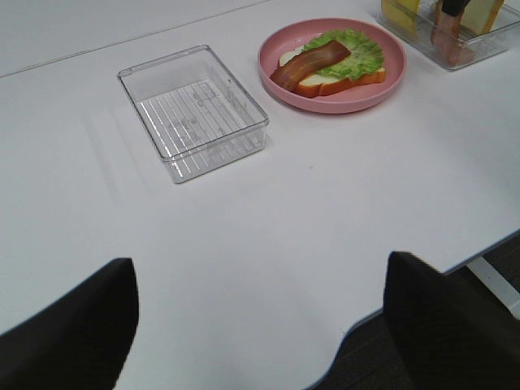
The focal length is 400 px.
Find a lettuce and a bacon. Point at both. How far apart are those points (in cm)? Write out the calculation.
Lettuce: at (366, 60), depth ~ 56.9 cm
Bacon: at (313, 60), depth ~ 56.5 cm
Offset in the image plane ~ 7.5 cm
Depth offset = 56.9 - 56.5 = 0.4 cm
Distance = sqrt(offset in the image plane**2 + depth offset**2) = sqrt(7.5**2 + 0.4**2) = 7.5 cm
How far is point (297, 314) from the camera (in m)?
0.363
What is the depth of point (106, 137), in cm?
52.6
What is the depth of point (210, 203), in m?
0.449
